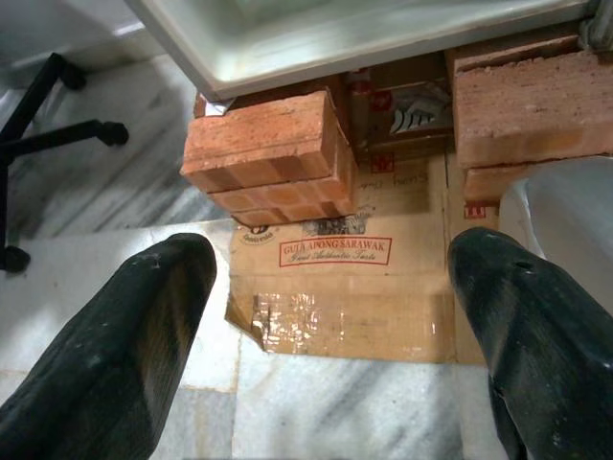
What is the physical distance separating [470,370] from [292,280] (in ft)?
0.94

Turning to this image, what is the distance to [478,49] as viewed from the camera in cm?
43.1

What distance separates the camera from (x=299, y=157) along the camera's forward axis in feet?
1.57

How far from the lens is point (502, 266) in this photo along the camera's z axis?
7.6 cm

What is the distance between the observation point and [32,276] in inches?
33.93

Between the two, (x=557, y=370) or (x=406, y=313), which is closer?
(x=557, y=370)

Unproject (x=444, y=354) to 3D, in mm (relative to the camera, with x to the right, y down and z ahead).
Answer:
(181, 165, 518)

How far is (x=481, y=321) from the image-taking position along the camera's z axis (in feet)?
0.28

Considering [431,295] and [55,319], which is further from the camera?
[55,319]

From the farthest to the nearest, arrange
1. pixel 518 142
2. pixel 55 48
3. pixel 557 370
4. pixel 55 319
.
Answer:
1. pixel 55 48
2. pixel 55 319
3. pixel 518 142
4. pixel 557 370

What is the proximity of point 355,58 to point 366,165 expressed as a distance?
237mm

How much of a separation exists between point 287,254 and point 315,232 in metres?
0.06

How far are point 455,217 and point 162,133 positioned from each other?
2.154ft

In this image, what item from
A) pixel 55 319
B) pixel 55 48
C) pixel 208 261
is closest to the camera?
pixel 208 261

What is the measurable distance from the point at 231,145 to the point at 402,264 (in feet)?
0.98

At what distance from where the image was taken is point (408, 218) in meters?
0.60

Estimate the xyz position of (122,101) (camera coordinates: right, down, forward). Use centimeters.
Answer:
(-47.0, -32.5, 97.4)

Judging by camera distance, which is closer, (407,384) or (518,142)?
(518,142)

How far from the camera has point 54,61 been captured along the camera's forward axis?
1.05 m

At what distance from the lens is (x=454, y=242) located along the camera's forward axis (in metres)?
0.10

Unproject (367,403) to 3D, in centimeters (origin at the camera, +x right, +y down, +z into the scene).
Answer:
(7.9, 23.6, 52.9)

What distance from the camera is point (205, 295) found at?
0.318 feet

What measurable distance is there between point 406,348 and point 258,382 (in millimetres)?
229
